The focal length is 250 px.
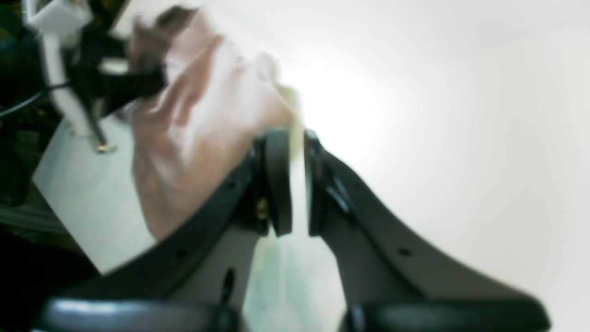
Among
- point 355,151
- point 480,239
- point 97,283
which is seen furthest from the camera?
point 355,151

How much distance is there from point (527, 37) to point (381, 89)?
0.318ft

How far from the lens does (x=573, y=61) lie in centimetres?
14.8

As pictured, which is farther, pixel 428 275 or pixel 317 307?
pixel 317 307

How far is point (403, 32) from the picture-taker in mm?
216

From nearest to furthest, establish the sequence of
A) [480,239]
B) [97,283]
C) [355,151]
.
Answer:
[97,283] → [480,239] → [355,151]

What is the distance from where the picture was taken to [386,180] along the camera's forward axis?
17.6 cm

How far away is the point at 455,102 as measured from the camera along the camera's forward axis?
6.81 inches

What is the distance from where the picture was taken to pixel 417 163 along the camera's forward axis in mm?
170

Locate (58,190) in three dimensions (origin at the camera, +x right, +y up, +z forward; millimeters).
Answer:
(-431, -43, 453)

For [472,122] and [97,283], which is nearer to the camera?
[97,283]

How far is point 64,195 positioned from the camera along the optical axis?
432 millimetres

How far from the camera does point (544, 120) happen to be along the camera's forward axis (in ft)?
0.475

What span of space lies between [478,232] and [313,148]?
0.373 feet

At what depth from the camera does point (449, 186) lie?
0.156 metres

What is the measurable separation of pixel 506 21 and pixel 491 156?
0.104m

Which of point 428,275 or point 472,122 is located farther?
point 472,122

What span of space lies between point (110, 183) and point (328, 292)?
0.361 meters

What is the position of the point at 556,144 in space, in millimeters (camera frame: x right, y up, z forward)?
(145, 12, 138)

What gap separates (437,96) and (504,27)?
2.59 inches

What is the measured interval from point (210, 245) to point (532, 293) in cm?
15.5

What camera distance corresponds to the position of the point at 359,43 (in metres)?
0.235

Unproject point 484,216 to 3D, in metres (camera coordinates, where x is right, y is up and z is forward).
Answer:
(0.107, -0.028, 0.142)
